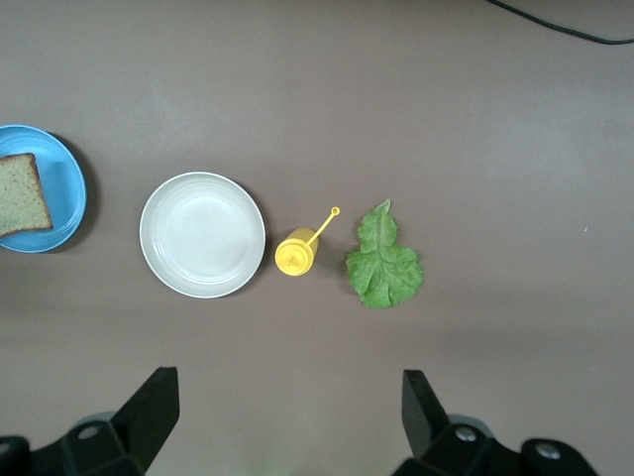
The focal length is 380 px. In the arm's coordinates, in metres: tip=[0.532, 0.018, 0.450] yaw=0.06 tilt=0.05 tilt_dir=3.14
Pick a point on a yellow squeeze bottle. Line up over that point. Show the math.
Yellow squeeze bottle: at (295, 252)
Going straight down, the gripper lands at: (324, 244)
Gap right in the picture ≈ -0.029 m
Gap up in the picture ≈ 0.011 m (measured parallel to the ground, though from here the point appears below the landing spot)
Picture right, in the arm's axes = (cos(yaw), sin(yaw)) = (cos(0.06), sin(0.06)) = (0.998, 0.060)
Picture up, in the arm's axes = (-sin(yaw), cos(yaw)) = (-0.060, 0.998)
Move = gap right × picture right + gap up × picture up = -0.029 × (0.998, 0.060) + 0.011 × (-0.060, 0.998) = (-0.030, 0.009) m
Goal = tip + move = (0.532, 0.018) + (-0.030, 0.009) = (0.502, 0.027) m
Length of the move = √((-0.030)² + 0.009²) = 0.031 m
Lined up already (within 0.02 m)? 0.031 ≥ 0.02, so no
